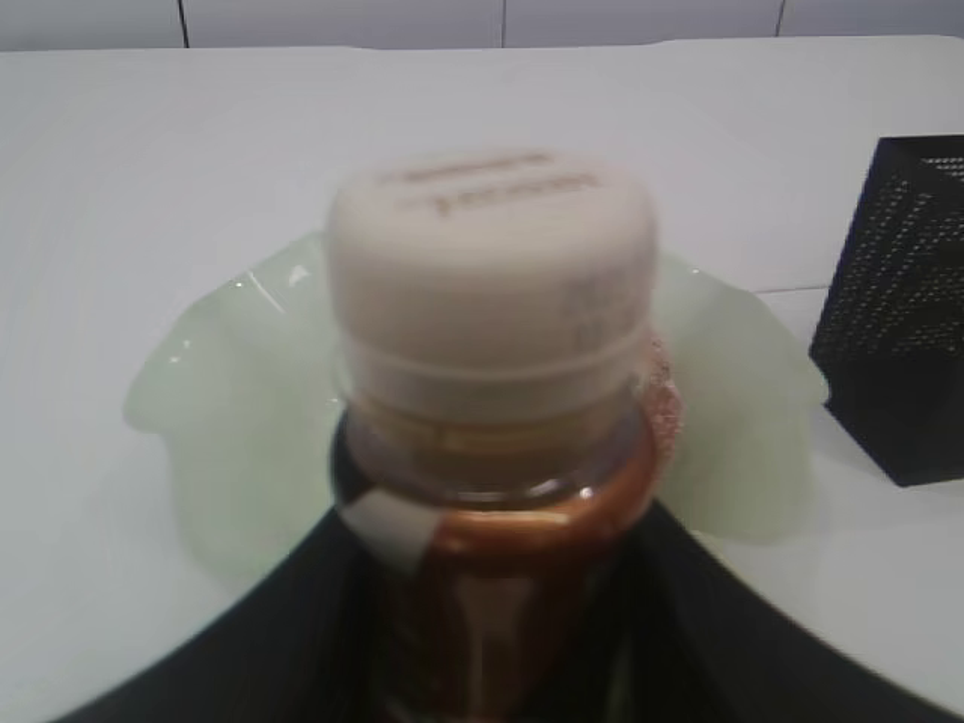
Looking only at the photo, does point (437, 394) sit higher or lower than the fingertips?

higher

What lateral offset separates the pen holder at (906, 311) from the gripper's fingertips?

5.8 inches right

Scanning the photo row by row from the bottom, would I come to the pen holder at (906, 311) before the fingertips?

no

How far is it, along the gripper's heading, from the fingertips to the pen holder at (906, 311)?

5.9 inches

